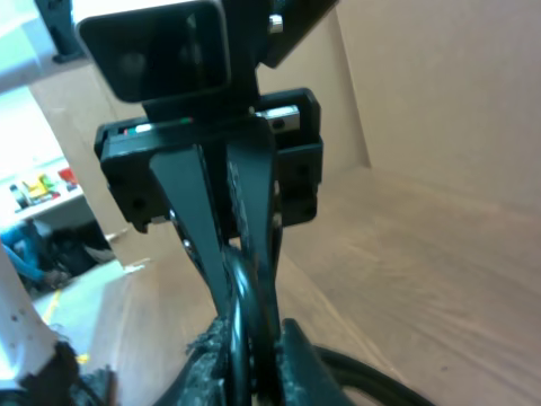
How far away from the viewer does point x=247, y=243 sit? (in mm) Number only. 125
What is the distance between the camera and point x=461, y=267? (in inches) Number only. 21.8
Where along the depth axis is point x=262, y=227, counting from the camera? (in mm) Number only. 127
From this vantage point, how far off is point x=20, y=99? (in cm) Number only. 325.9
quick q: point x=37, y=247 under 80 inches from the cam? Nope.
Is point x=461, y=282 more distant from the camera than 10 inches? Yep.
